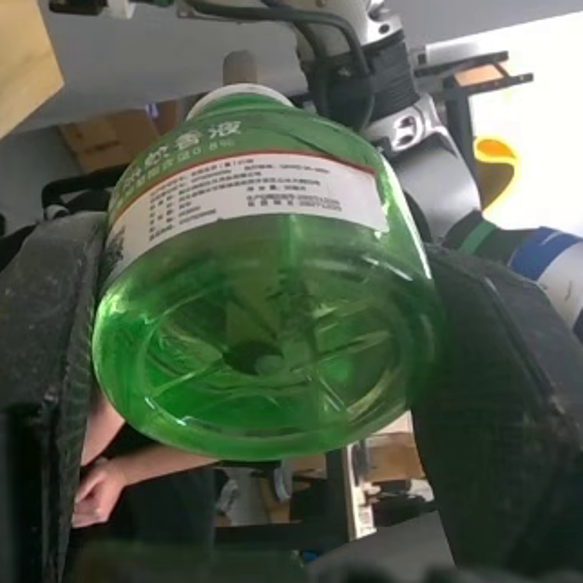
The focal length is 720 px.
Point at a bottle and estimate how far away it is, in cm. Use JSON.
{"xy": [268, 315], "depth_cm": 7.8}
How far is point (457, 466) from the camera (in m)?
0.08
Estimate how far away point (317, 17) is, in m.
0.36
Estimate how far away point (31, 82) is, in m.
0.57
